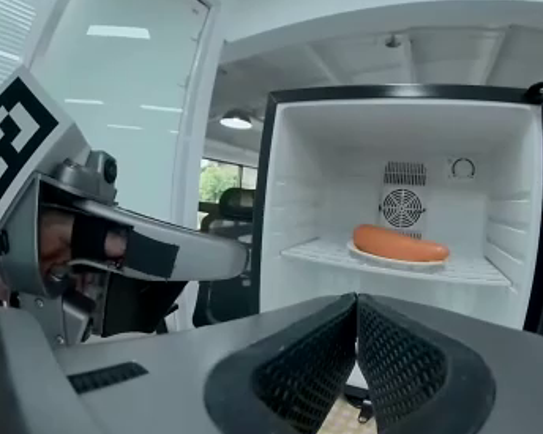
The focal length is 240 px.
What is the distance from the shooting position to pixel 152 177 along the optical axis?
58.03 inches

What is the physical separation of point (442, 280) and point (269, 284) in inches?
10.38

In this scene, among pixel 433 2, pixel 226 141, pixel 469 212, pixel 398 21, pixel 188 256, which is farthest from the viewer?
pixel 226 141

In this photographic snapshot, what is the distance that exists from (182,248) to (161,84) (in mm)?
1632

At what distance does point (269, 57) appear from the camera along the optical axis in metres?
2.768

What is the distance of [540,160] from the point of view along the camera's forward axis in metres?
0.152

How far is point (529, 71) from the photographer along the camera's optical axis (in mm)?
1481

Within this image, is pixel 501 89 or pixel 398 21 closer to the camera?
pixel 501 89

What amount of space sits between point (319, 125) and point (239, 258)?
1.004 feet

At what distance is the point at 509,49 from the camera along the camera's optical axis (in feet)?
4.603

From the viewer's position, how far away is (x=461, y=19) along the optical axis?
0.753 metres

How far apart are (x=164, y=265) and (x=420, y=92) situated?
31.5 centimetres

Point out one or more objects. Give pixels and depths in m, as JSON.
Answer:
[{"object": "orange sausage", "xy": [398, 245], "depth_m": 0.320}]

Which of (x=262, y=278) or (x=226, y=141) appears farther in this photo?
(x=226, y=141)

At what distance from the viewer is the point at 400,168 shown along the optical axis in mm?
433

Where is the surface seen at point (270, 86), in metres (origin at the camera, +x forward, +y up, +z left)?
(3.344, 1.936, 0.108)

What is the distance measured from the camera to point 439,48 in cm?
195.5

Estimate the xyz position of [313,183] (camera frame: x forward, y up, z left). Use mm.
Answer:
(471, 66, -81)
